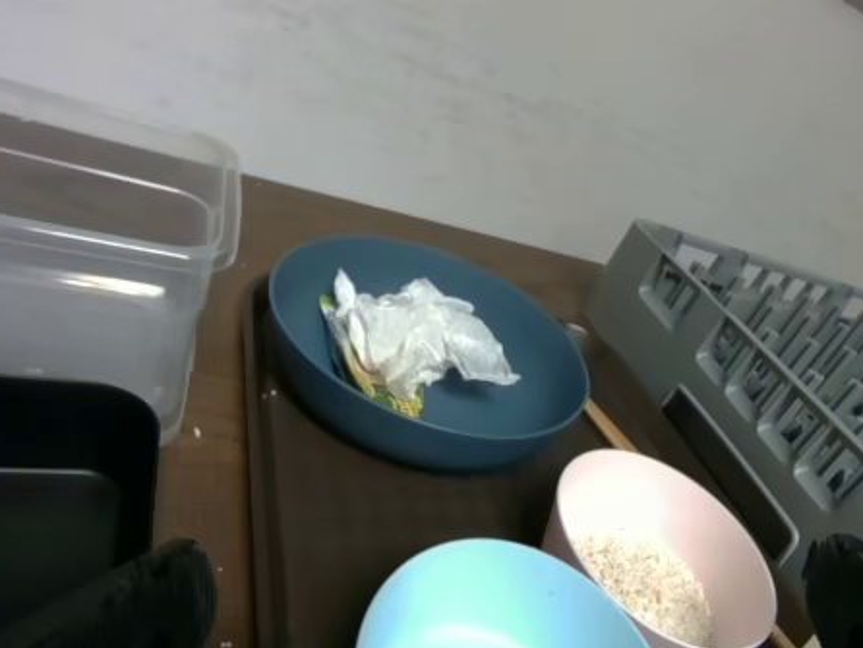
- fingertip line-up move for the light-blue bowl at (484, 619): left 0 in and down 6 in
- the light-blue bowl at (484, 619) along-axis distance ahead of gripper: 5 in
